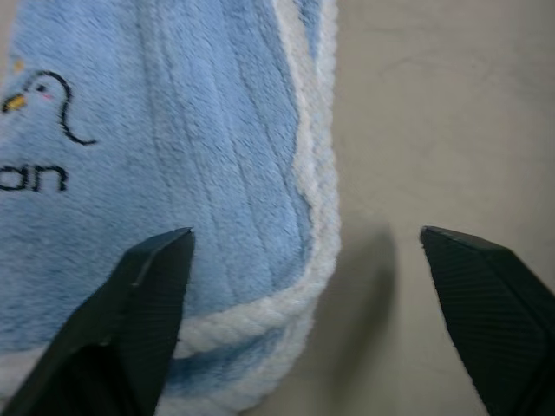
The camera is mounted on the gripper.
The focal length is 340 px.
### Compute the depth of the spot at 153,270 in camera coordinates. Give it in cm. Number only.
7

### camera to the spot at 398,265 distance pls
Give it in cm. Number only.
11

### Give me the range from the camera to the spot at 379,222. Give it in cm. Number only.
11

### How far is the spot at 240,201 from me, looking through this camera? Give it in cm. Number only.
10

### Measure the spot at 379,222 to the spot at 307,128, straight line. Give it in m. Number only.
0.04

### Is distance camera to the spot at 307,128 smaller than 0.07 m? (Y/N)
N

